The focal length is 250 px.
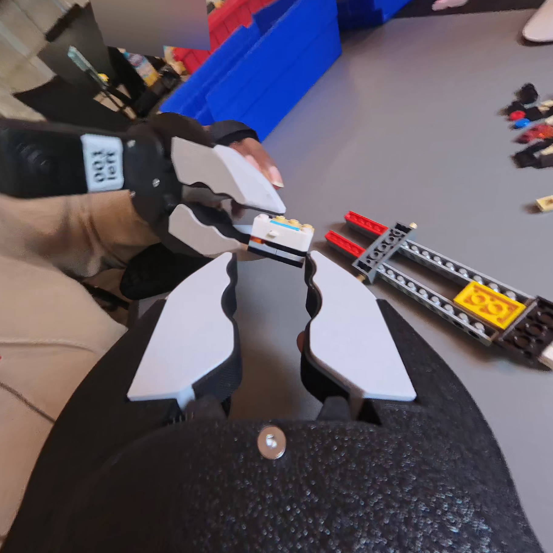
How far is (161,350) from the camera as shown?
73 mm

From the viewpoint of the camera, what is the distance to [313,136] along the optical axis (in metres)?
0.33

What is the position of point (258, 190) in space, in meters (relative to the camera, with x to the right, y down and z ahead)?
(-0.011, -0.049, 0.136)

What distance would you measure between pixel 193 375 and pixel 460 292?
0.15m

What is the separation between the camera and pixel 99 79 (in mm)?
2115

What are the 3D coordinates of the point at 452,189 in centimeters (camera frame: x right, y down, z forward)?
(13.8, -6.9, 19.4)

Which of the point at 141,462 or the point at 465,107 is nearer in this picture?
the point at 141,462

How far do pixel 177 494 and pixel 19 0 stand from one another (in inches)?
276.55

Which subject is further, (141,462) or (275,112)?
(275,112)

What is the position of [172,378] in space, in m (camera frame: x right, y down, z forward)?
(-0.028, 0.027, 0.066)

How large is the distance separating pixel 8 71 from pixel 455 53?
692.2 centimetres

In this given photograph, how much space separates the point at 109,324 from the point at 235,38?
1.896ft

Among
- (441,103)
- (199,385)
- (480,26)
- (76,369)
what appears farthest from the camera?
(480,26)

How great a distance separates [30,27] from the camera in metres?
3.86

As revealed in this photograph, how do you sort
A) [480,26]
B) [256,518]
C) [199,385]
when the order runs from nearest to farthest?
[256,518] < [199,385] < [480,26]

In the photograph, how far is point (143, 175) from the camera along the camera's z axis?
18.6cm

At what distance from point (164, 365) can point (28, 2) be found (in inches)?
274.48

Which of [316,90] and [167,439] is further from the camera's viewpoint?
[316,90]

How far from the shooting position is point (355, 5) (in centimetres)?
39.7

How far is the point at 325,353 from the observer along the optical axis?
0.07 m

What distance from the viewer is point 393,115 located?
0.900 feet

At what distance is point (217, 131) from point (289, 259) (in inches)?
3.86

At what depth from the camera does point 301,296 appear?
0.21 m
